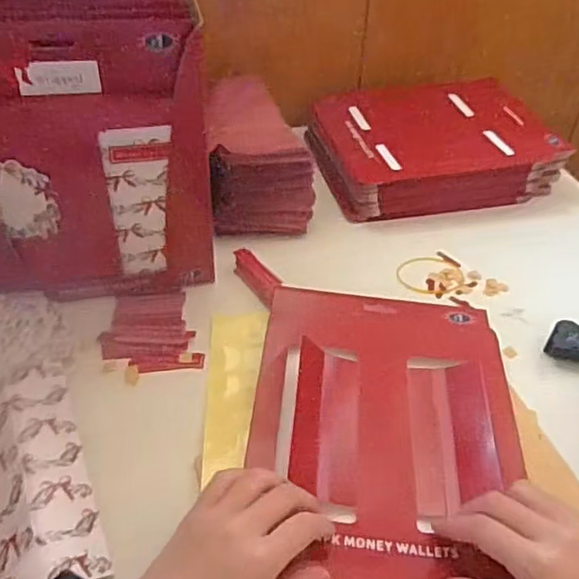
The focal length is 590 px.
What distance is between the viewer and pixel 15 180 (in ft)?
1.45

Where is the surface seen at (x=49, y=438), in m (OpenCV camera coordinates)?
(-0.170, 0.105, 0.416)

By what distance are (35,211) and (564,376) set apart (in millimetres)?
452

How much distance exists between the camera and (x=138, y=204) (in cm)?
48.6

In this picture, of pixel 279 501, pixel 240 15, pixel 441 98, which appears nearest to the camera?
pixel 279 501

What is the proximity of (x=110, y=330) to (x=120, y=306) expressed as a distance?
28 mm

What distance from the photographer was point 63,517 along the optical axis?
37.9cm

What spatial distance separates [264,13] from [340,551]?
0.60 m

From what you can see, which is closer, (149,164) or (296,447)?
(296,447)

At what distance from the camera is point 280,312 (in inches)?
20.52

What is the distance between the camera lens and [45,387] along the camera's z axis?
0.45 meters

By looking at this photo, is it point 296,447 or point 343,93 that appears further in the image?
point 343,93

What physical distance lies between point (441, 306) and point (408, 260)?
7.8 cm

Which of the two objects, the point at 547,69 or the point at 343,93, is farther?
the point at 547,69

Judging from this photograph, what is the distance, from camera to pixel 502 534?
327mm

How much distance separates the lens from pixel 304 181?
60.1 centimetres

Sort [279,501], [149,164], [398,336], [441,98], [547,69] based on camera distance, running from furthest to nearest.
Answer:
[547,69] → [441,98] → [398,336] → [149,164] → [279,501]

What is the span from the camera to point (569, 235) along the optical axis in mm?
633

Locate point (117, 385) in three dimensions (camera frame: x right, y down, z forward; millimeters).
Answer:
(-136, 76, 467)

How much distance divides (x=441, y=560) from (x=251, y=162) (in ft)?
1.25

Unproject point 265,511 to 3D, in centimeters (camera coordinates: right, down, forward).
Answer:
(-1.4, 13.0, 34.6)

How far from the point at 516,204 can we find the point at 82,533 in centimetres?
56.2

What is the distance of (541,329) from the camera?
0.53 m
